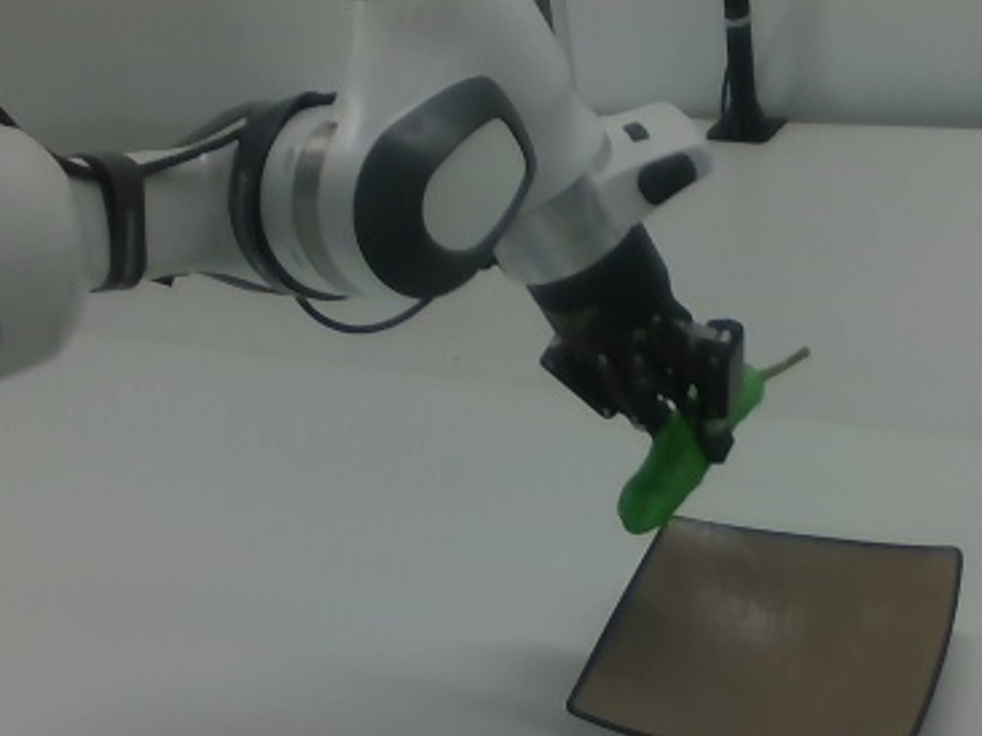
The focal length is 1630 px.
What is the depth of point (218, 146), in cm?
82.8
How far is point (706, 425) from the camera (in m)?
0.977
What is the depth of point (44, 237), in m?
0.624
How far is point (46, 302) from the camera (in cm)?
63.1
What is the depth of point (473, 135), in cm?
77.1
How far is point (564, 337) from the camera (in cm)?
92.0
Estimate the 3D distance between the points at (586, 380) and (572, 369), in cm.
1.1
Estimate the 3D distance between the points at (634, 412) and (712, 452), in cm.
5.3
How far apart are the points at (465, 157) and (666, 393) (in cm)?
23.7
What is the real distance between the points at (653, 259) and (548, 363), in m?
0.112
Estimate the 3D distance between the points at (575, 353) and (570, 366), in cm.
0.9
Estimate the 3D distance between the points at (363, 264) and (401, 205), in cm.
3.5
